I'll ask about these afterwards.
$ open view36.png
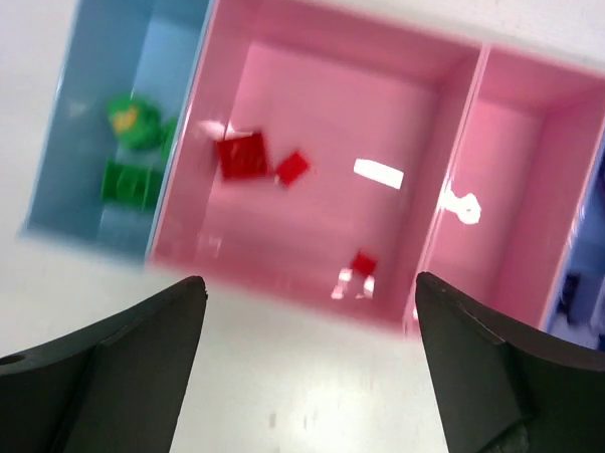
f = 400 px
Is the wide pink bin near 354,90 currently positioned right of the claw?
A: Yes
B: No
A
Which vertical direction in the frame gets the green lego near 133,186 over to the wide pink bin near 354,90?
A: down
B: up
B
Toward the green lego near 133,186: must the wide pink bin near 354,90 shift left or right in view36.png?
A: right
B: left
B
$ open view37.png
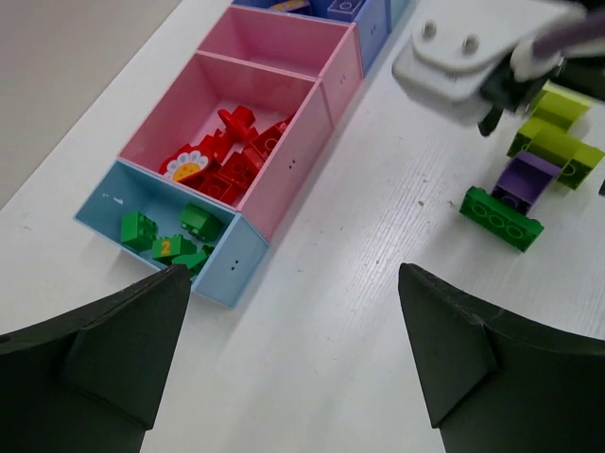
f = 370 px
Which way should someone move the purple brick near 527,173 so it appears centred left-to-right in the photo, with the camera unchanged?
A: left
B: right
A
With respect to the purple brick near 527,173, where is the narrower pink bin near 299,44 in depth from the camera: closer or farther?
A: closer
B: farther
B
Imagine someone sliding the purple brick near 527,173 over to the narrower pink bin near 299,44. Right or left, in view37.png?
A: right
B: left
B
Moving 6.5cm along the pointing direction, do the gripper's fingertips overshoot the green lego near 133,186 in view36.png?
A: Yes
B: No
B
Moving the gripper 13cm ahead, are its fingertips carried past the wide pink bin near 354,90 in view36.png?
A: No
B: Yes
A
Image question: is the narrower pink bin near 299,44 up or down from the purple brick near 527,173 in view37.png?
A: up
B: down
A
